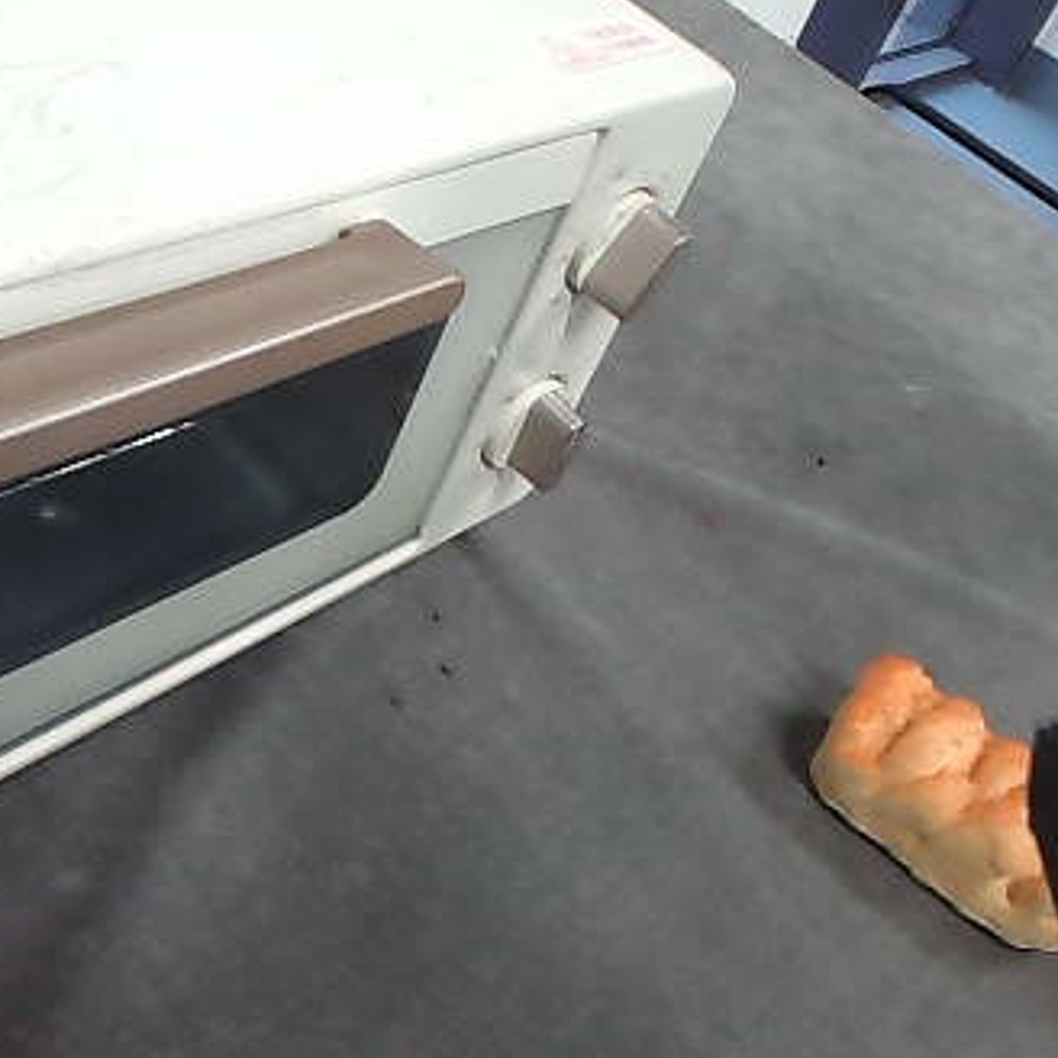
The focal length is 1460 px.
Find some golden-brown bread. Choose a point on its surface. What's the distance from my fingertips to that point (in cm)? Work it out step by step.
Where the fingertips would meet: pixel (503, 776), depth ≈ 12.3 cm
Golden-brown bread: pixel (937, 795), depth ≈ 47.5 cm
Forward = object depth - fingertip depth = 47.5 - 12.3 = 35.2 cm
Right of the fingertips ≈ 14.3 cm
Down from the fingertips ≈ 9.0 cm
Total distance = √(forward² + right² + down²) = √(35.2² + 14.3² + 9.0²) = 39.0 cm
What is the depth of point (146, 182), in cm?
28.4
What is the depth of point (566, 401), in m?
0.471
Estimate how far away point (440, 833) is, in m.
0.442
